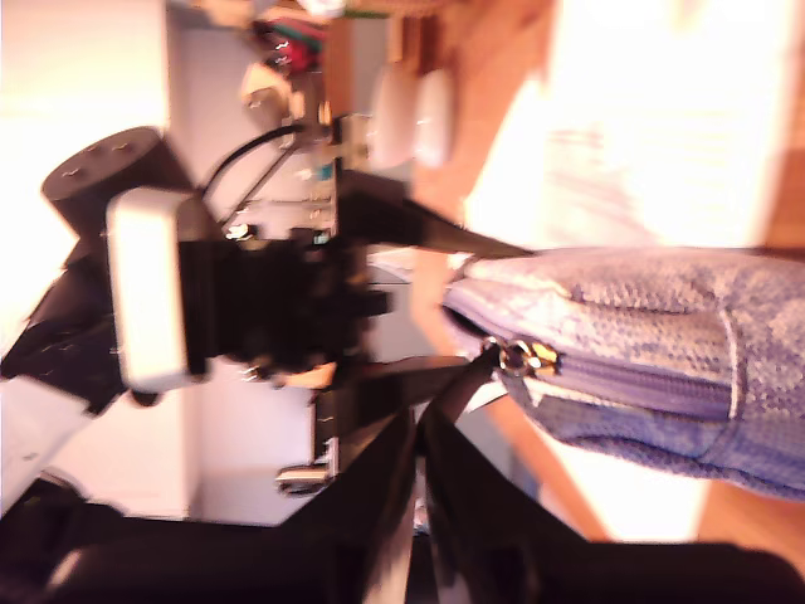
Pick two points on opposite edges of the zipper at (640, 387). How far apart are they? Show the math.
Actual span ≈ 9.0 cm
Edges: (482, 339), (730, 414)
Apparent span = √((730 - 482)² + (414 - 339)²) = 259 px
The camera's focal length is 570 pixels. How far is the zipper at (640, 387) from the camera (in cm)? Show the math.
Distance = focal length × actual span / apparent span = 570 × 9.0 / 259 = 19.8 cm
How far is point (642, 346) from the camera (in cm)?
17.7
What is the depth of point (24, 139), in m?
2.486
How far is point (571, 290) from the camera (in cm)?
19.4
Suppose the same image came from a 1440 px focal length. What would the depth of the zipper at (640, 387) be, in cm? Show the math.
Distance = focal length × actual span / apparent span = 1440 × 9.0 / 259 = 50.0 cm
